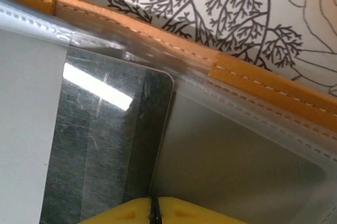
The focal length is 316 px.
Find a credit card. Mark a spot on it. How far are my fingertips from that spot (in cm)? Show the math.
Where the fingertips would meet: at (155, 211), depth: about 9.3 cm
Credit card: at (105, 140), depth: about 8.8 cm
Ahead = object depth - fingertip depth = 8.8 - 9.3 = -0.5 cm
Right of the fingertips: about -1.4 cm
Down from the fingertips: about -2.2 cm
Total distance = sqrt(ahead^2 + right^2 + down^2) = sqrt((-0.5)^2 + (-1.4)^2 + (-2.2)^2) = 2.7 cm
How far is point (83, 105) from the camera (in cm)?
8.6
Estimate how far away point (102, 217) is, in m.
0.076
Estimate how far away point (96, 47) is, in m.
0.080
